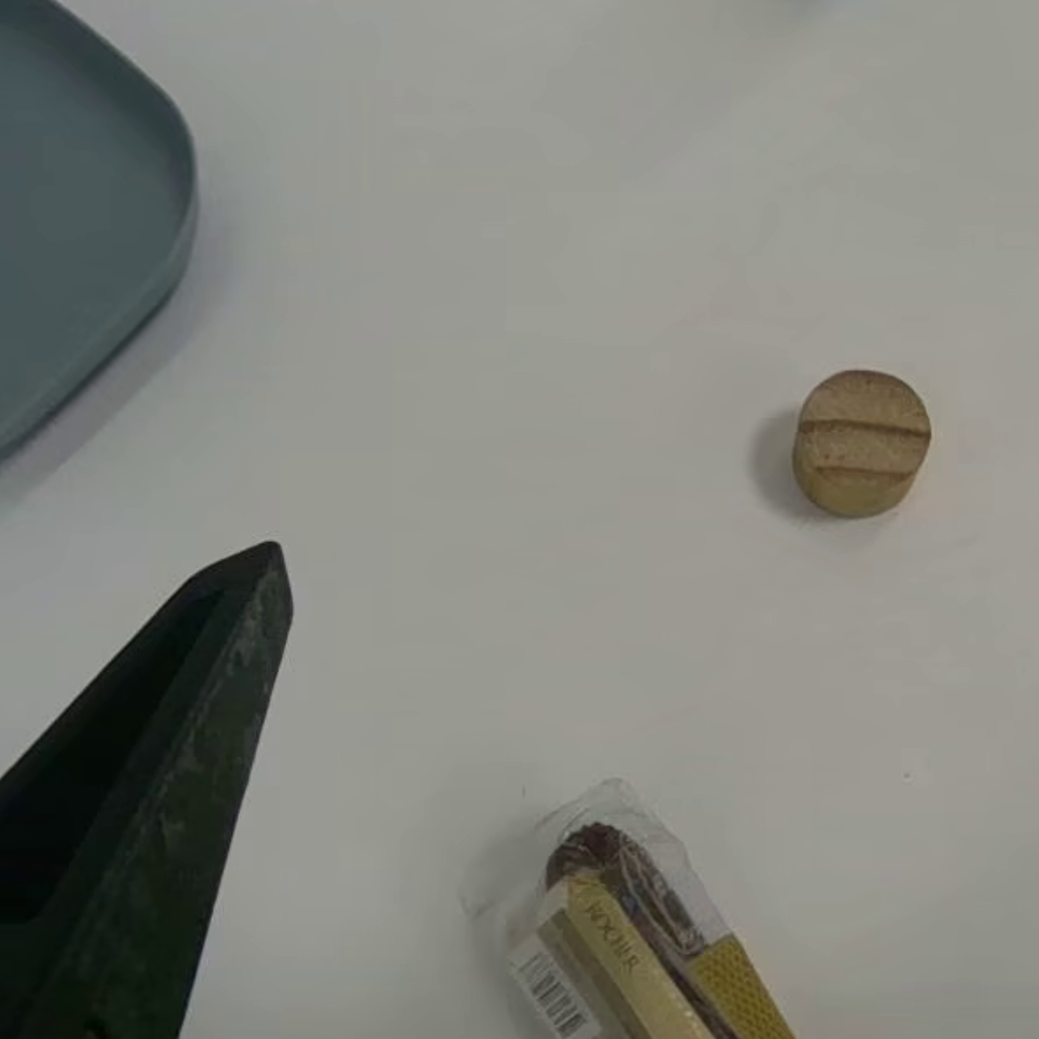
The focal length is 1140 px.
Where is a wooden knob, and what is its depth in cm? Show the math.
Location: (867, 427)
Edges: (862, 371), (862, 515)
Apparent size = 515 − 371 = 144 px
Physical size ≈ 3.5 cm
Distance from the camera = focal length × physical size / apparent size = 1140 × 3.5 / 144 = 27.7 cm
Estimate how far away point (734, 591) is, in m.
0.290
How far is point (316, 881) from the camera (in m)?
0.280
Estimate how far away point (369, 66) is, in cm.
33.9
